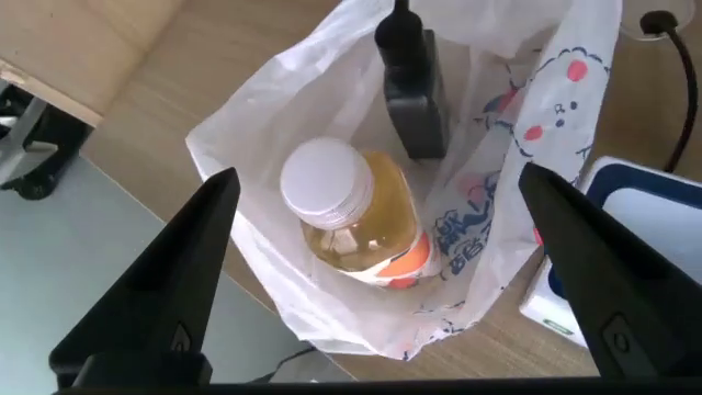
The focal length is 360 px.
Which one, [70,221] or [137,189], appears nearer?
[137,189]

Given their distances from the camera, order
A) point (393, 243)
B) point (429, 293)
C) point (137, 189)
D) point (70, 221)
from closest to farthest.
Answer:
point (393, 243) < point (429, 293) < point (137, 189) < point (70, 221)

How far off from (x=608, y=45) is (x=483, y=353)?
0.704ft

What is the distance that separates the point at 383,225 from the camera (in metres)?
0.172

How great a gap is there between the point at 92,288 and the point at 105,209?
1.151 ft

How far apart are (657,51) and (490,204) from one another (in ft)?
0.651

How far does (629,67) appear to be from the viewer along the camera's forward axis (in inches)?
12.10

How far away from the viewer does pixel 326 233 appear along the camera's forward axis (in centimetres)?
17.4

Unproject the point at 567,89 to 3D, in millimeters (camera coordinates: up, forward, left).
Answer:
(63, 207, -127)

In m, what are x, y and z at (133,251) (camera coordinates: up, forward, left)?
(-0.218, 1.425, 0.866)

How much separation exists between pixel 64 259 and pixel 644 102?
1967mm

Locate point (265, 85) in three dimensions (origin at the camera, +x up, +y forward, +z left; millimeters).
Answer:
(100, 318, 74)

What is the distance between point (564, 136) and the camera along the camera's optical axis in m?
0.209

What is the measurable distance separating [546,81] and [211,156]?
0.245 meters

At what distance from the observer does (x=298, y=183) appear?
0.522 feet

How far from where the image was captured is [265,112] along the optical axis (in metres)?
0.322

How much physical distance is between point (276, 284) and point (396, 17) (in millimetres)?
197

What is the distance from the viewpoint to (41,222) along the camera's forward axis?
65.23 inches

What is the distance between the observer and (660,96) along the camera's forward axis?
0.288m

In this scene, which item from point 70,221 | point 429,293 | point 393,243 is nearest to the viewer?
point 393,243

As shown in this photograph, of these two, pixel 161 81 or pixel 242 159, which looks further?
pixel 161 81

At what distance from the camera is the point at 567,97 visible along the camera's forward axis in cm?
20.7

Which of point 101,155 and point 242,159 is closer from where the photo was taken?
point 242,159
